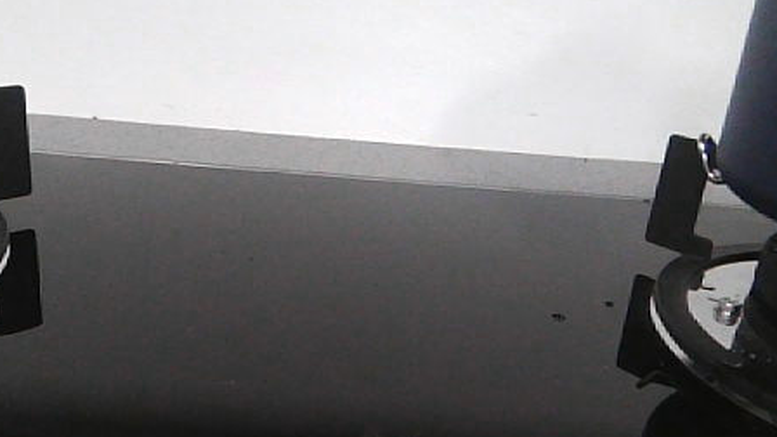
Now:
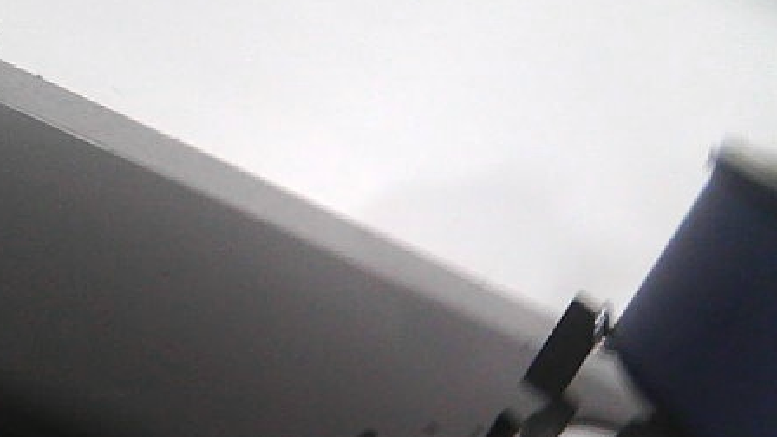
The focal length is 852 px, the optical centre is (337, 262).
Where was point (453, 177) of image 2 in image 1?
[516, 64]
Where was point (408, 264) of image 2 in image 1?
[498, 167]
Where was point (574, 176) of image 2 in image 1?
[643, 14]
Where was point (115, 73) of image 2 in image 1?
[158, 89]
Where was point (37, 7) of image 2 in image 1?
[68, 55]
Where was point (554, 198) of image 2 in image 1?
[629, 46]
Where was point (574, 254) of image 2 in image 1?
[671, 94]
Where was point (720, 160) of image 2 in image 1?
out of view
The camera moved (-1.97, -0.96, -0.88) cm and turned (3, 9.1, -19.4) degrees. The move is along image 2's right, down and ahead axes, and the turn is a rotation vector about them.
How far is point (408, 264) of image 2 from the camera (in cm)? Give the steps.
Same point in image 1: (498, 167)
Lens distortion: small
Corrected for the turn = (498, 167) rotated by (-3, -9.1, 19.4) degrees = (377, 248)
Parallax in x = 377 - 408 = -31 px
Pixels from centre = 377 - 337 = 40 px
Depth = (focal length · move right - pixels from centre · move ahead) / parallax = (852 · (-1.97) - 40 · (-0.88)) / (-31) = (-1678.44 - (-35.2)) / (-31) = -1643.24 / (-31) = 53.0 cm
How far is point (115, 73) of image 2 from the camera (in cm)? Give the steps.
Same point in image 1: (158, 89)
Lens distortion: small
Corrected for the turn = (158, 89) rotated by (-3, -9.1, 19.4) degrees = (80, 54)
Parallax in x = 80 - 115 = -35 px
Pixels from centre = 80 - 337 = -257 px
Depth = (focal length · move right - pixels from centre · move ahead) / parallax = (852 · (-1.97) - (-257) · (-0.88)) / (-35) = (-1678.44 - 226.16) / (-35) = -1904.6 / (-35) = 54.4 cm
